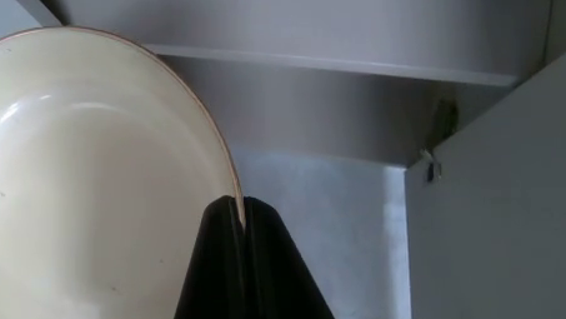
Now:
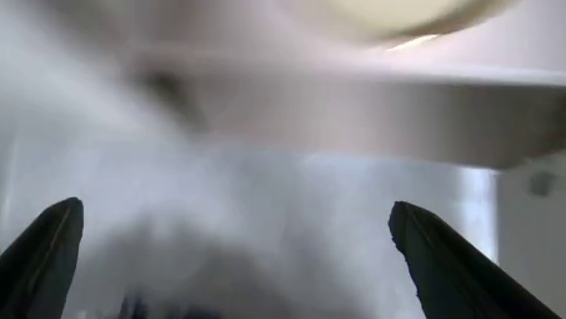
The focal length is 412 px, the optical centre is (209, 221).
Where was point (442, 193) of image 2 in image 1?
[376, 196]
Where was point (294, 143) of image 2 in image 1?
[242, 140]
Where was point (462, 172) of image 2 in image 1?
[387, 172]
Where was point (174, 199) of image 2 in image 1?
hidden
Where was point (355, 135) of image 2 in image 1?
[294, 136]
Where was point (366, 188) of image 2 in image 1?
[309, 187]
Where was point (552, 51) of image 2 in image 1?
[407, 52]
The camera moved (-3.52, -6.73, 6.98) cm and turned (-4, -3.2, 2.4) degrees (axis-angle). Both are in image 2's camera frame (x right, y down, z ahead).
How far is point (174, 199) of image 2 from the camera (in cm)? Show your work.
Same point in image 1: hidden, so can't triangulate
Depth ≈ 74.0 cm
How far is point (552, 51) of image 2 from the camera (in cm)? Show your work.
Same point in image 1: (407, 52)
Lens distortion: small
With the camera's turn undone = (407, 52) rotated by (4, 3.2, -2.4) degrees = (435, 2)
Parallax in x = 435 − 552 = -117 px
Pixels from centre = 435 − 209 = 226 px
Depth = (focal length × move right − pixels from centre × move ahead) / parallax = (412 × (-3.52) − 226 × 6.98) / (-117) = (-1450.24 − 1577.48) / (-117) = -3027.72 / (-117) = 25.9 cm
